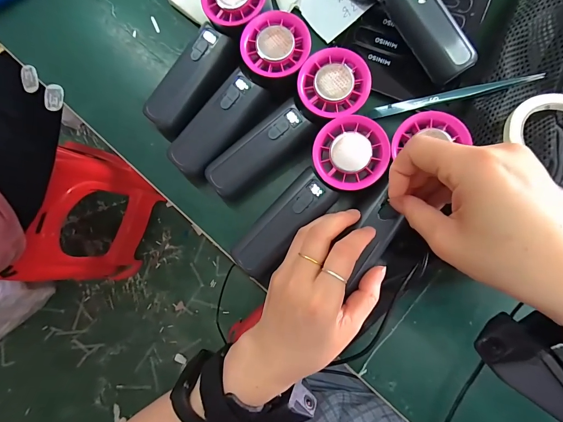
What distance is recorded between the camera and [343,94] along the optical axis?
0.760 feet

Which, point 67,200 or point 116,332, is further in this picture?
point 116,332

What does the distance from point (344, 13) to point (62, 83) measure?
0.298 metres

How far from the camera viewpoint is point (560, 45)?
9.35 inches

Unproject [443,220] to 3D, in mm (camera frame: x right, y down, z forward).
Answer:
(95, 5, 175)

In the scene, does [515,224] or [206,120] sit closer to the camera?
[515,224]

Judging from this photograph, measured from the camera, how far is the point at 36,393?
97.0cm

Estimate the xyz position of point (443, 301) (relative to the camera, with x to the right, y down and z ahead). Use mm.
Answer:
(142, 78, 267)

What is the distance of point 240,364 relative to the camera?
239 millimetres

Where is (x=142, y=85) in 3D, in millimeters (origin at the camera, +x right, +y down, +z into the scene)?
(-147, -133, 301)

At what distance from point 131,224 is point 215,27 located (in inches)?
28.34

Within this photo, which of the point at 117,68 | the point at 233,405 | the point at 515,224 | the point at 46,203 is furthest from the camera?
the point at 46,203

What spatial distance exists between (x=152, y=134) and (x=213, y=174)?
87 millimetres

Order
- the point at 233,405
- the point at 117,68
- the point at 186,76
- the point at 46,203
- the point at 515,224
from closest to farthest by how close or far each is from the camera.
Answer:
the point at 515,224 → the point at 233,405 → the point at 186,76 → the point at 117,68 → the point at 46,203

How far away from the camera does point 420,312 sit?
10.56 inches

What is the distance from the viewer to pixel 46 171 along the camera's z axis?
1.658 ft

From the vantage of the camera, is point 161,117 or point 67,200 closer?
point 161,117

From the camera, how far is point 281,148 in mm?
249

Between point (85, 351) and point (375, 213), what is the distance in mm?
1100

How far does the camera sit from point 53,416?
3.208ft

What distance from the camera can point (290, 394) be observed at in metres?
0.254

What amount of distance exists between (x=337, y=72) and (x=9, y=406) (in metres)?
1.377

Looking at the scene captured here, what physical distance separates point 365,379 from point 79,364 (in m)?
1.060
